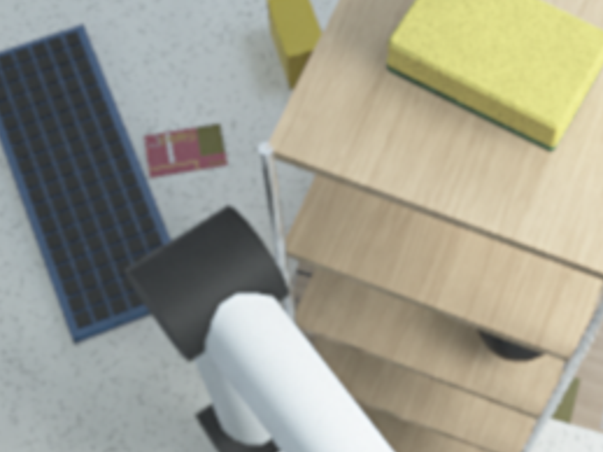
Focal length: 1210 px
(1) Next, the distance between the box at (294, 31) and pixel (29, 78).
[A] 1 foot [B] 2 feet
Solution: A
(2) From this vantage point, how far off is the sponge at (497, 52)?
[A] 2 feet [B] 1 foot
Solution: A
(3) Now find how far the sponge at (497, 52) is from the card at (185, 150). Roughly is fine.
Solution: 2 feet
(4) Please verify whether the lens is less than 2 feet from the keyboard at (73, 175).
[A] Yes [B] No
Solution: B
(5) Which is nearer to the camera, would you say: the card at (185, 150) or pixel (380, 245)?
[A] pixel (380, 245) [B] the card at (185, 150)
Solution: A
